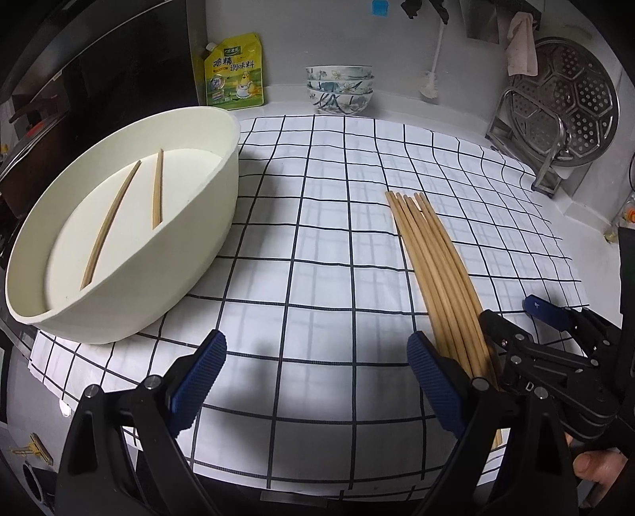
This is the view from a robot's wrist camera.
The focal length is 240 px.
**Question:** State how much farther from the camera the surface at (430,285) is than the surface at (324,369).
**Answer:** Roughly 3.6 centimeters.

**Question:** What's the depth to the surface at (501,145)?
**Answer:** It's about 38.2 centimeters away.

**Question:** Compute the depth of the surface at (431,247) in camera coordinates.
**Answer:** Maybe 20.0 centimeters.

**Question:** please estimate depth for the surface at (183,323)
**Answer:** Depth: 15.4 centimeters.

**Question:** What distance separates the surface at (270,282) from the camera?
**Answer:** 17.9 centimeters.

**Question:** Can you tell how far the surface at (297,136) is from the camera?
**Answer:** Around 31.1 centimeters.

